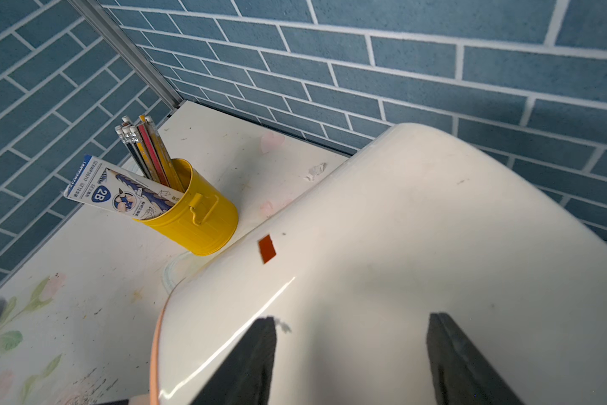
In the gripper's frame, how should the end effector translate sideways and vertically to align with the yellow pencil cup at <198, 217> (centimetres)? The alignment correction needed for the yellow pencil cup at <198, 217> in the tool frame is 20.0 centimetres to the left and 14.4 centimetres down.
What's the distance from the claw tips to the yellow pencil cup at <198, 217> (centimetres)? The fingertips are 35.1 centimetres from the yellow pencil cup at <198, 217>.
